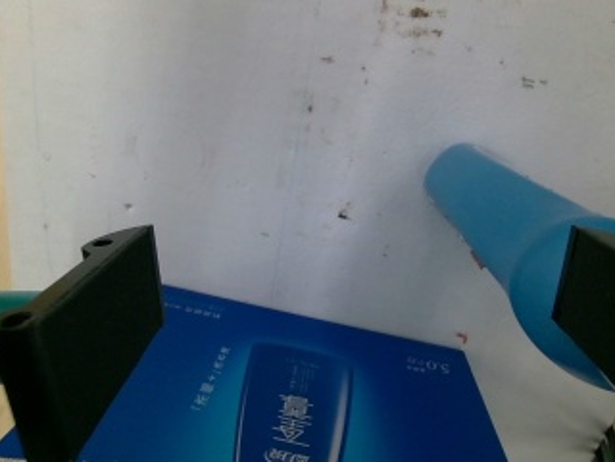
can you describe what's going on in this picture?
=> it's a close view of a scuffed white surface with a dark blue printed box at the bottom and a light blue rounded object on the right. black gripper fingers poke in from the left and right edges.
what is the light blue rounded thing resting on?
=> the scuffed white surface
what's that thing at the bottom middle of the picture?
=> it's a dark blue box with white writing and a picture of a can printed on it.
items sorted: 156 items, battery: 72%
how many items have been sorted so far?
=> 156 items have been sorted so far.
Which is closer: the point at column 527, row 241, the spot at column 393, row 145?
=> point at column 527, row 241
